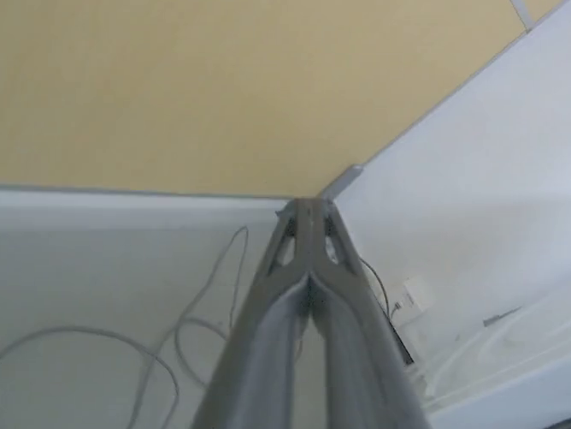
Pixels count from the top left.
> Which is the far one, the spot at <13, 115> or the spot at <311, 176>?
spot at <311, 176>
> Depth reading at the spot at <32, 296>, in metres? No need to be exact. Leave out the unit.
0.68
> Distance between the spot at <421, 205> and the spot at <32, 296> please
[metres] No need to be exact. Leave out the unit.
0.90
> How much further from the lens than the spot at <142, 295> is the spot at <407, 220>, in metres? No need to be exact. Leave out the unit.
0.36
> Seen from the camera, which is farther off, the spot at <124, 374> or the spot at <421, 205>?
spot at <421, 205>
